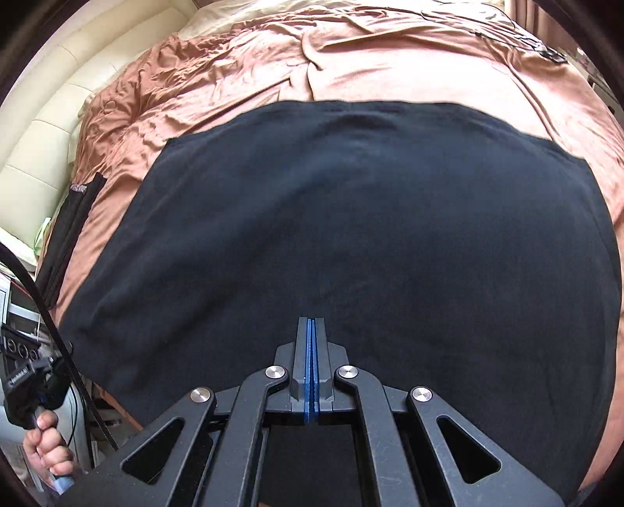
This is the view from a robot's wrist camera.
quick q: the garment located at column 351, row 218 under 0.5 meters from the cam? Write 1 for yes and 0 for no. 1
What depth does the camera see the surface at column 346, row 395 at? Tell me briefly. 0.082 meters, roughly.
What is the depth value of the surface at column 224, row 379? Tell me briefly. Roughly 0.198 meters from the viewpoint.
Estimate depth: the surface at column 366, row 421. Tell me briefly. Roughly 0.064 meters from the viewpoint.
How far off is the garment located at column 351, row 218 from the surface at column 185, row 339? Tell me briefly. Just about 0.197 meters.
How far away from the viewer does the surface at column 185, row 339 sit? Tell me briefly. 0.217 meters.
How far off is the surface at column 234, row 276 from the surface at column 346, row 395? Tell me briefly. I get 0.173 meters.
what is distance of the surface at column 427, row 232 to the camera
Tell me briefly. I'd say 0.210 meters.
